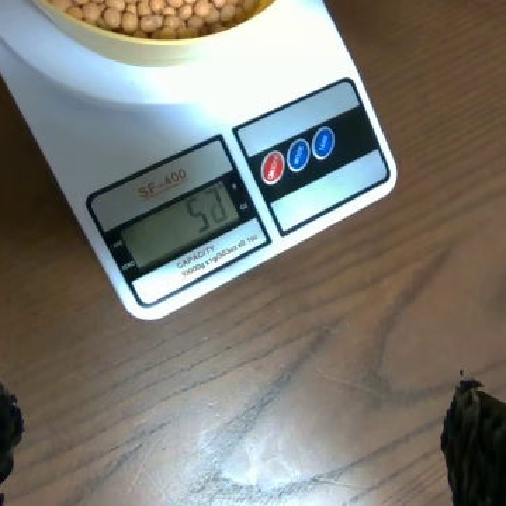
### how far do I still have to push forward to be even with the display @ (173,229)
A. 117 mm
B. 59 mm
A

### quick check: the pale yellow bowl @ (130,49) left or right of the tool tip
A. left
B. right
A

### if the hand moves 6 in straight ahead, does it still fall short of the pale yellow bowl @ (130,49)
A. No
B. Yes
A

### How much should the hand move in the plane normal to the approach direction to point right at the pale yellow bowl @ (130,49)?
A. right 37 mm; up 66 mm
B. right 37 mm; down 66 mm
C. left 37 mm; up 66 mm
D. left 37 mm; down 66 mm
C

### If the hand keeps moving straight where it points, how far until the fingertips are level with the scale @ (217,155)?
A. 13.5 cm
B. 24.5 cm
A

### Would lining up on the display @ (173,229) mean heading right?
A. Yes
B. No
B

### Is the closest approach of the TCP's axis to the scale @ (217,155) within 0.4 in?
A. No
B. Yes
A

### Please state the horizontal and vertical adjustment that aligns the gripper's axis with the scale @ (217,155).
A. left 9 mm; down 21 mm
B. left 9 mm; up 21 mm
B

